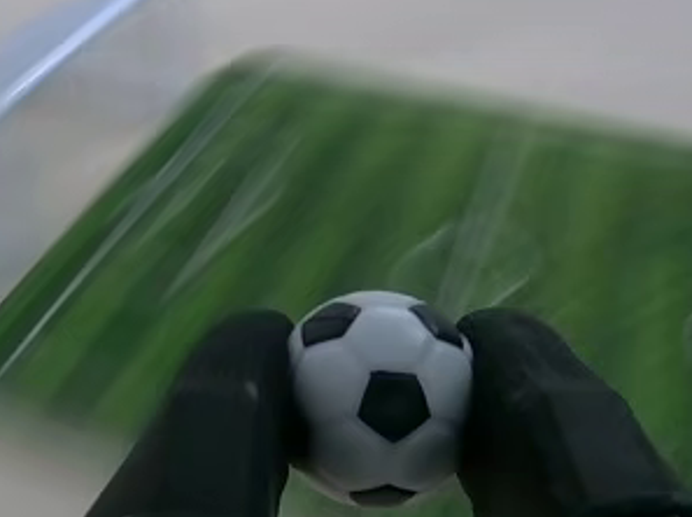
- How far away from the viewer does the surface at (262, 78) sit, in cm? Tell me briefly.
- It's roughly 37.1cm from the lens.
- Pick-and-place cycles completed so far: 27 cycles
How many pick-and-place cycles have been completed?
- 27 cycles
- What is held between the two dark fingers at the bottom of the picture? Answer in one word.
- Ball
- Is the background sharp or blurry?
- Blurry
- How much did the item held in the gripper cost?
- Can't tell from the photo
